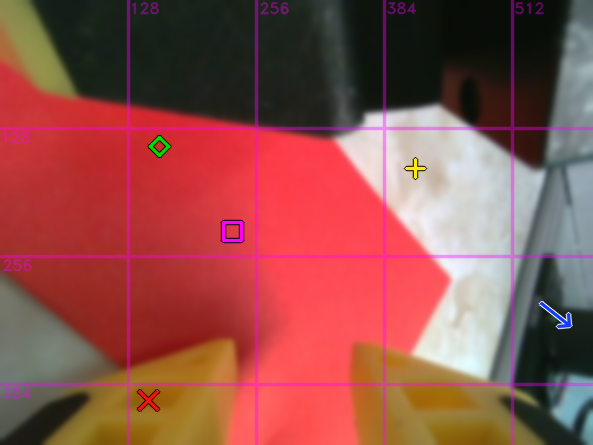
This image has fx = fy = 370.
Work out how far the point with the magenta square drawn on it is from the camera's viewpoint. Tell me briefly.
I'd estimate 0.106 metres.
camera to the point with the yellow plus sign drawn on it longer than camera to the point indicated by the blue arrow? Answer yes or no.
No
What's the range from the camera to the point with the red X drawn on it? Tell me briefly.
About 0.071 metres from the camera.
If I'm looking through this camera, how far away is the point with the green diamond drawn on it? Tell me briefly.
0.092 metres, roughly.
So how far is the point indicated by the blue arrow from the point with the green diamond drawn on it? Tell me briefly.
approx 0.380 metres
